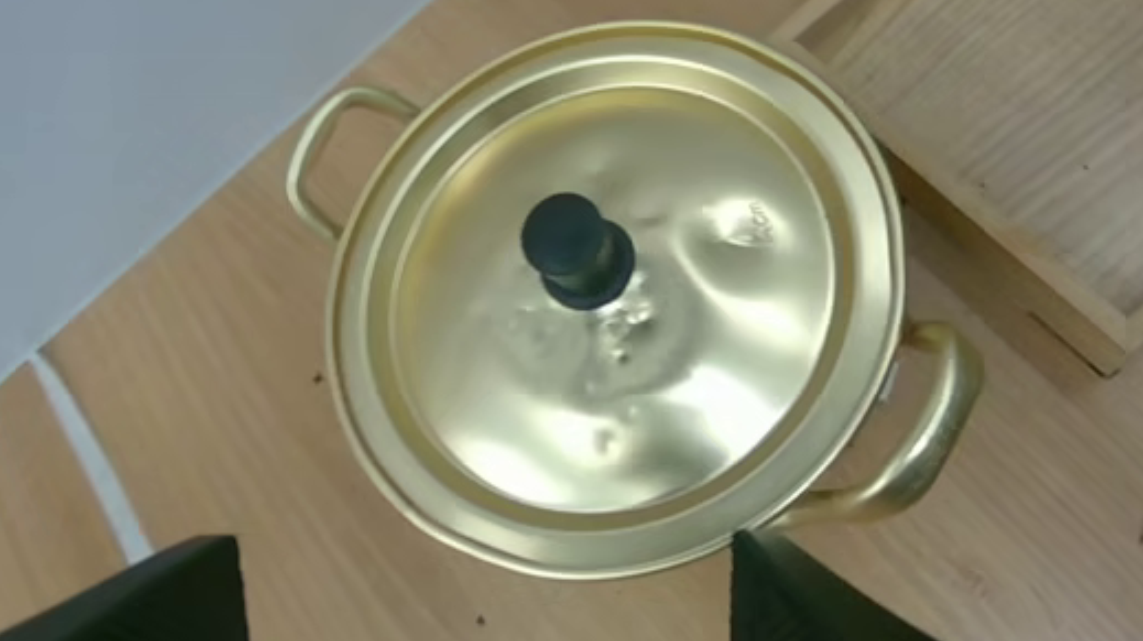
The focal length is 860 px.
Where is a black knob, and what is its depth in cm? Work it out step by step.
Location: (578, 247)
Edges: (533, 208), (620, 295)
Size in pixels = sqrt((620 - 533)^2 + (295 - 208)^2) = 123 px
Real size ≈ 3.4 cm
Depth = focal length * real size / size in pixels = 860 * 3.4 / 123 = 23.8 cm
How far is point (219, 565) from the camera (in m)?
0.11
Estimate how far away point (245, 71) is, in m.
0.36
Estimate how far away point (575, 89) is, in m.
0.27
